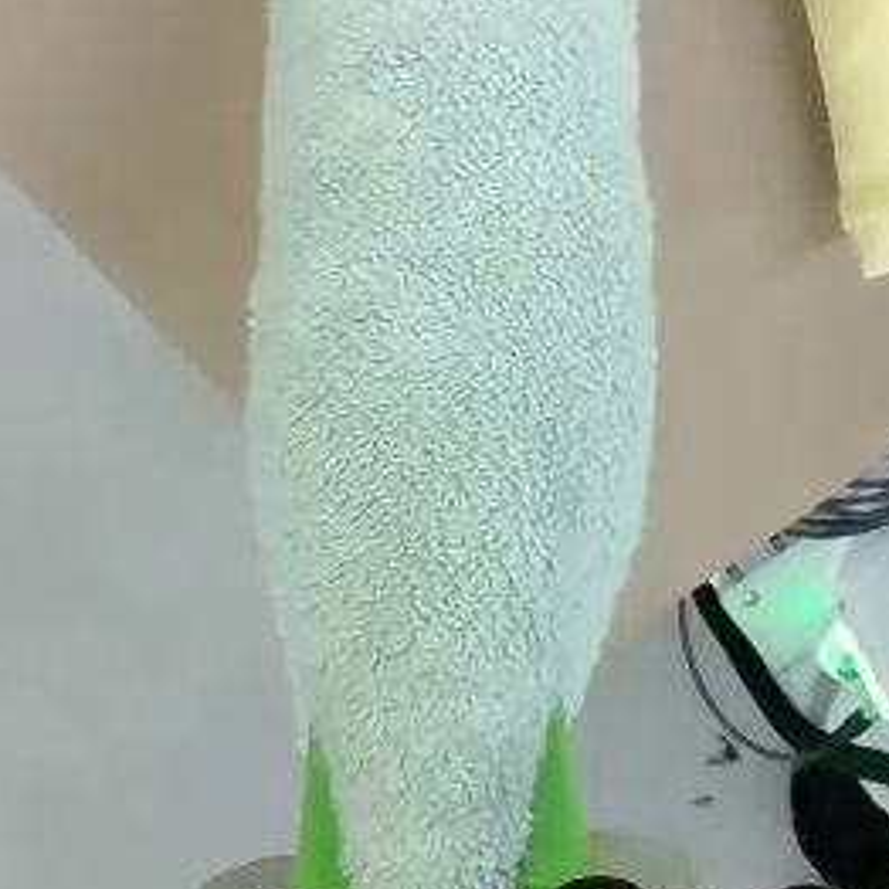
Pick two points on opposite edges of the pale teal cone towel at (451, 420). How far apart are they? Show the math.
True size: about 5.0 cm
Opposite edges: (249, 420), (653, 420)
Apparent size = 653 - 249 = 404 px
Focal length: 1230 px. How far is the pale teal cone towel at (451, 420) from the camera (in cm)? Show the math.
Distance = focal length * true size / apparent size = 1230 * 5.0 / 404 = 15.2 cm
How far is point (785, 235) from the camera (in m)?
0.443
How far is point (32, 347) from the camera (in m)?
1.435
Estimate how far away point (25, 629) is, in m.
1.627
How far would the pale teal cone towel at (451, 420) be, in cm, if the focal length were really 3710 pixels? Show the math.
Distance = focal length * true size / apparent size = 3710 * 5.0 / 404 = 45.9 cm
